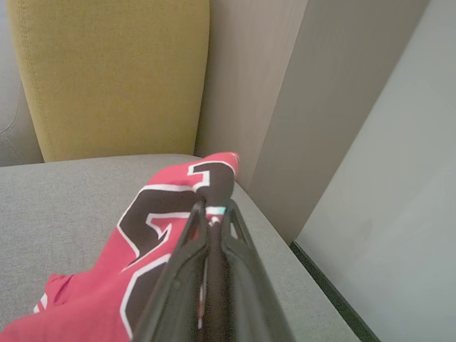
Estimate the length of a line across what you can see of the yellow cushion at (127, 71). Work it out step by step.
Real span ≈ 28.6 cm
Edge pixels: (20, 71), (204, 71)
Apparent span = 204 − 20 = 184 px
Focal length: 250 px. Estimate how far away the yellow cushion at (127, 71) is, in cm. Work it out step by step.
Depth = focal length × real span / apparent span = 250 × 28.6 / 184 = 38.9 cm
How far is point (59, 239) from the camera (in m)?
0.251
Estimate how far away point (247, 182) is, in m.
0.425
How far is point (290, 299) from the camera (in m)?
0.250
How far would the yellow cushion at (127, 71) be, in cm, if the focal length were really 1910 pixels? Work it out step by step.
Depth = focal length × real span / apparent span = 1910 × 28.6 / 184 = 296.9 cm
